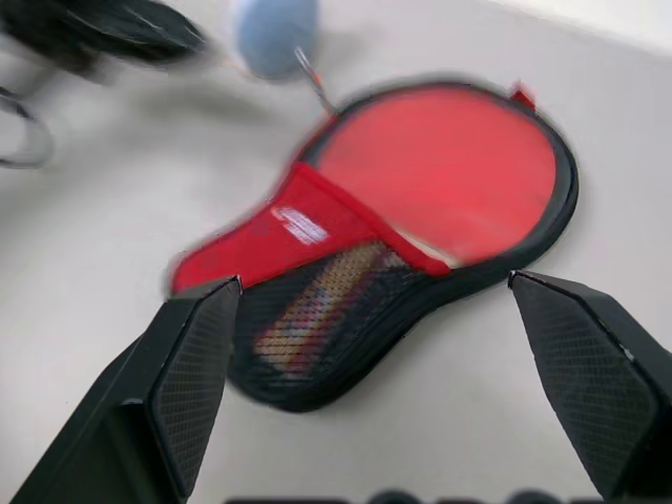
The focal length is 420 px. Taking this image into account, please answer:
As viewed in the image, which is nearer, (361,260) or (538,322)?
(538,322)

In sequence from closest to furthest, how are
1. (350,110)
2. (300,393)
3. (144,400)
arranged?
(144,400) → (300,393) → (350,110)

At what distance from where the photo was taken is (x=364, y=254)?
0.219 meters

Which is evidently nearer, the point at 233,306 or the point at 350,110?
the point at 233,306

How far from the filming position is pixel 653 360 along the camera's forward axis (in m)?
0.063

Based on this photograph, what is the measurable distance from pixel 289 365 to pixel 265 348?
0.016 meters

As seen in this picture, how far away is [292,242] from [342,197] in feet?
0.126

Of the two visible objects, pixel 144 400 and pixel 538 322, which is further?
pixel 538 322

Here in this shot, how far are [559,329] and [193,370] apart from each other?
0.237ft

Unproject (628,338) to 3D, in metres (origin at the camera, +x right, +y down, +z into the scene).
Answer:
(0.049, 0.014, 0.068)

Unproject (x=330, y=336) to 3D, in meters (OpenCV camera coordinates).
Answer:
(0.000, 0.041, 0.199)

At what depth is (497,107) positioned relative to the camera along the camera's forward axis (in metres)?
0.276

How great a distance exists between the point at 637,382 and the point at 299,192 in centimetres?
20.5

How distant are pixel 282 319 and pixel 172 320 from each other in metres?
0.135

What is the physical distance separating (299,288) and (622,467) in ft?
0.534

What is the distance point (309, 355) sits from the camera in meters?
0.195

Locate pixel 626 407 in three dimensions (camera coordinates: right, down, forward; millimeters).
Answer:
(46, 24, 64)

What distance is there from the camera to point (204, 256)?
9.49 inches

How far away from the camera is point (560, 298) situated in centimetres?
8.4

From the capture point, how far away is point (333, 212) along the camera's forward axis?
23.6 cm

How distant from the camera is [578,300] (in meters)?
0.078

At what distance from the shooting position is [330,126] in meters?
0.282

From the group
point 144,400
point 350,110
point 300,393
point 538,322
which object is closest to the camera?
point 144,400
